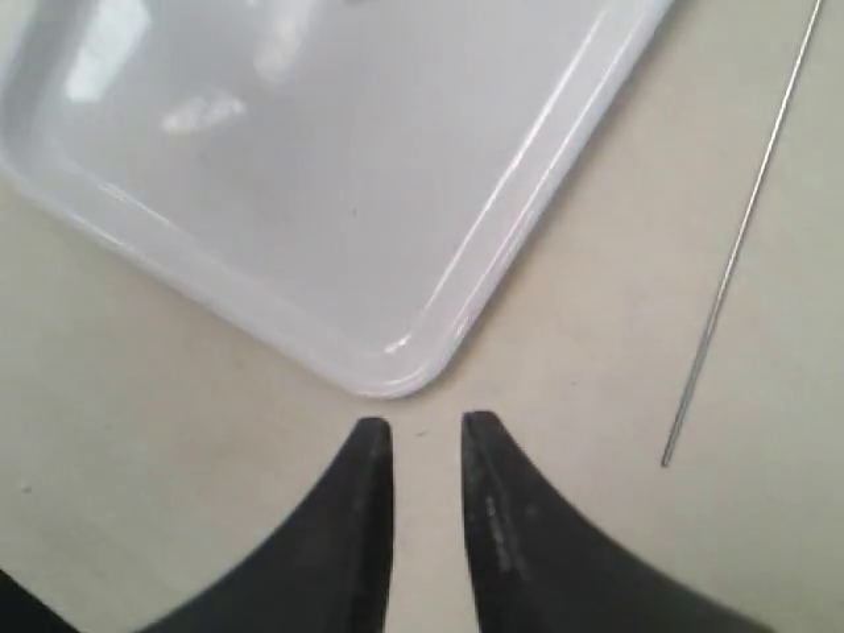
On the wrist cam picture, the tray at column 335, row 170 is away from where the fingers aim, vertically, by 3.1 cm up.
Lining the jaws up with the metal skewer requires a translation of 13.1 cm right and 6.3 cm up.
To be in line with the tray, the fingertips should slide 3.1 cm left.
